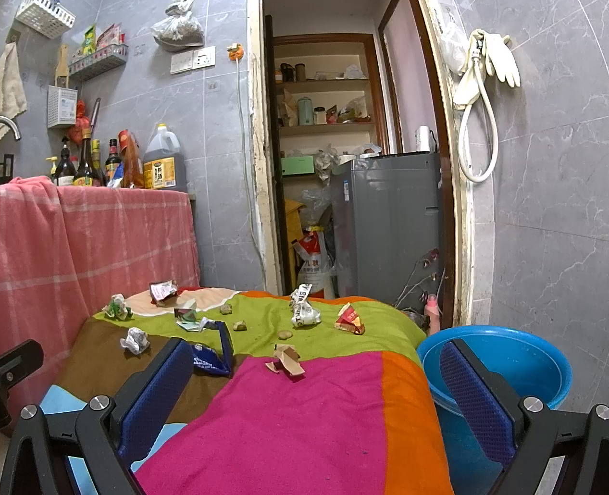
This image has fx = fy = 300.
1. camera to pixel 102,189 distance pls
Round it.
From where the picture was taken, pixel 102,189 is about 42 centimeters away.
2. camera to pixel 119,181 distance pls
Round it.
From where the picture was taken, pixel 119,181 is about 75 centimeters away.
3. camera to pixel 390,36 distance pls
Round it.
From where the picture was taken, pixel 390,36 is about 168 centimeters away.
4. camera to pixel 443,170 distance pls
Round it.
From where the picture was taken, pixel 443,170 is about 103 centimeters away.
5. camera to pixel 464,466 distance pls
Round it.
From where the picture was taken, pixel 464,466 is about 30 centimeters away.
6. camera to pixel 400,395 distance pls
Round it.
From where the picture was taken, pixel 400,395 is about 26 centimeters away.
